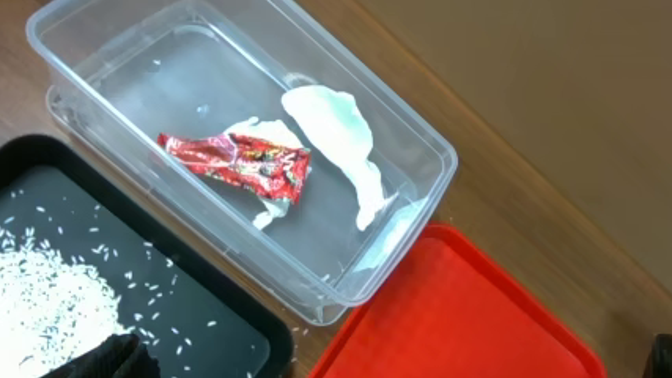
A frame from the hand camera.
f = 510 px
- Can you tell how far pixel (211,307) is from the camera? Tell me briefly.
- About 447 mm from the camera.
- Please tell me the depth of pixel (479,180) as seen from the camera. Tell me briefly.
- Estimated at 592 mm.
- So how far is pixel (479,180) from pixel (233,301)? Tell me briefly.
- Just about 312 mm.
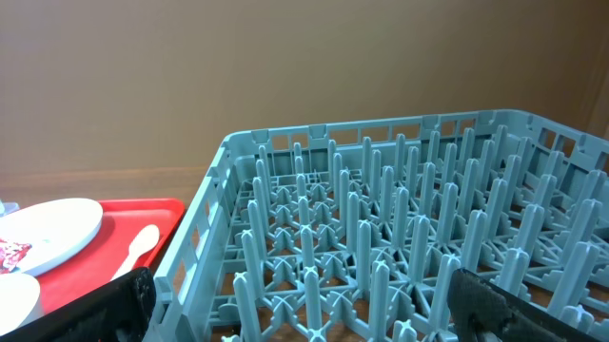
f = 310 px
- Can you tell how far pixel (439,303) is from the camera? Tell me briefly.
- About 253 mm from the camera.
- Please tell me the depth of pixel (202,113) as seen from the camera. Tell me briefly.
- Estimated at 610 mm.
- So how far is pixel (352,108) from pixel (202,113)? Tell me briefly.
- Just about 295 mm.
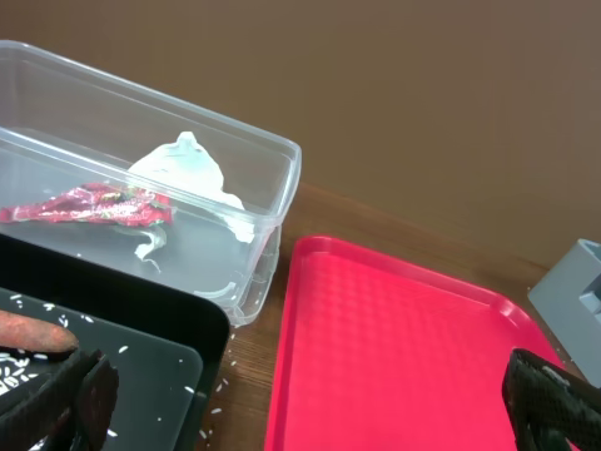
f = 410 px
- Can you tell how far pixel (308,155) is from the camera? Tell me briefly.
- About 608 mm from the camera.
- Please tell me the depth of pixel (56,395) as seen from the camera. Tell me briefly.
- Estimated at 75 mm.
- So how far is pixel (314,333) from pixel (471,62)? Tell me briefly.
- Just about 417 mm.
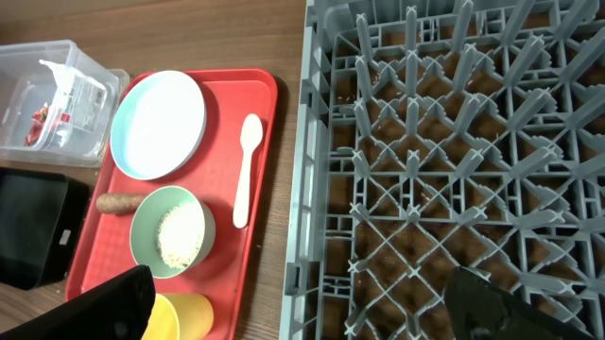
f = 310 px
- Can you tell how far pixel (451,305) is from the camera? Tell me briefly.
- About 92 mm from the camera.
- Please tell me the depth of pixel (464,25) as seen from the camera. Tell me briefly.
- Estimated at 339 mm.
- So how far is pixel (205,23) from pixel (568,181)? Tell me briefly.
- Just about 563 mm.
